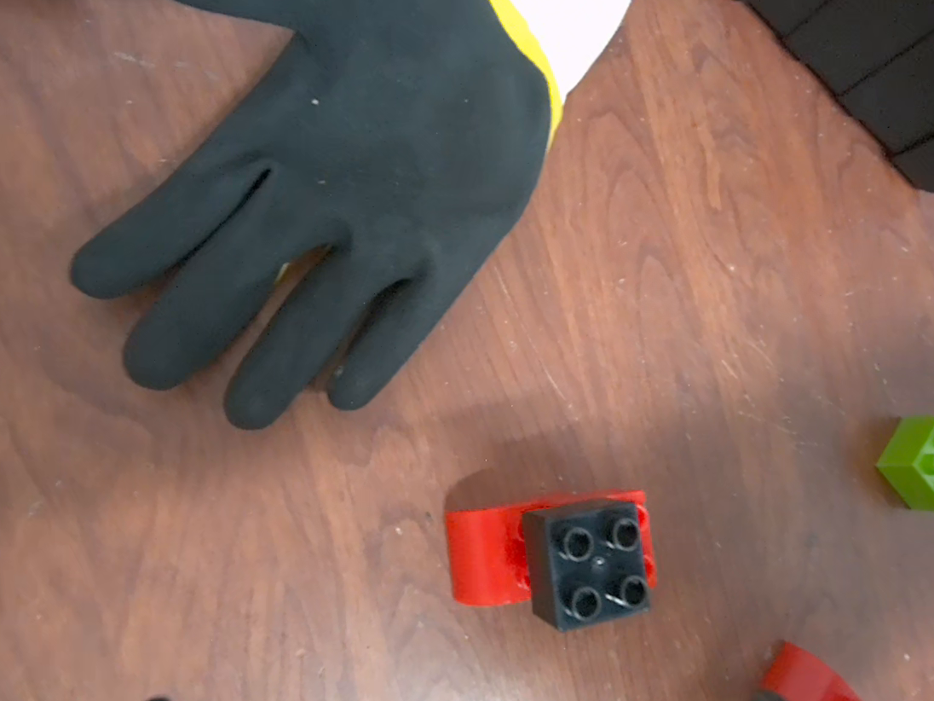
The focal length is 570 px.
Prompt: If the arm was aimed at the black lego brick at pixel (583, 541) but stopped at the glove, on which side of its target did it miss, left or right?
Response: left

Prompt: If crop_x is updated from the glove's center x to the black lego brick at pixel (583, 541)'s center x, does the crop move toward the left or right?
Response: right

